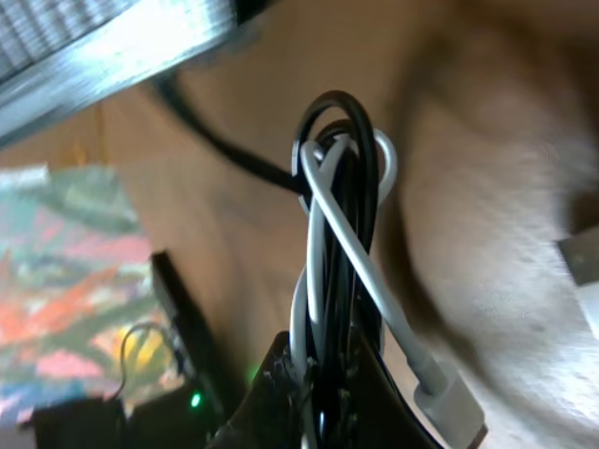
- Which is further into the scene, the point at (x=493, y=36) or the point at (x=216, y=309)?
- the point at (x=216, y=309)
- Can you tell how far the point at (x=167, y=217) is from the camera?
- approximately 476 mm
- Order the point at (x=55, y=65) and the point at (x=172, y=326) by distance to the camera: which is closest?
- the point at (x=55, y=65)
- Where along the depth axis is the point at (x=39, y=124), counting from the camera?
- approximately 74 mm
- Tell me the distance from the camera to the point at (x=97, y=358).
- approximately 1129 mm
